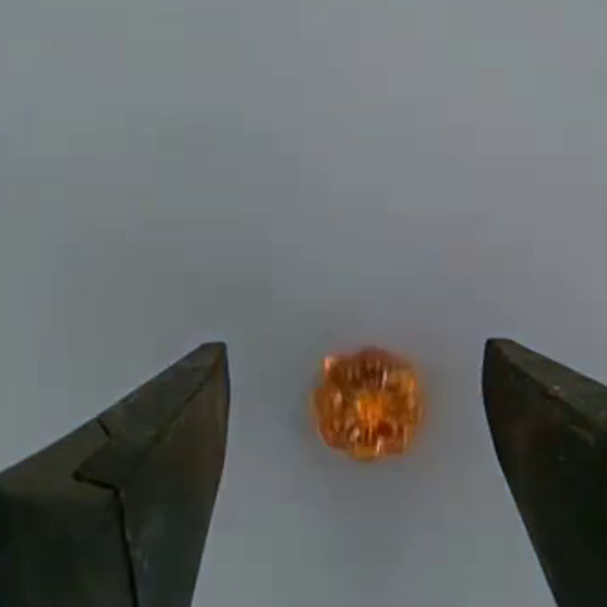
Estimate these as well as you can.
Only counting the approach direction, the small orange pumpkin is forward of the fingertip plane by 1 cm.
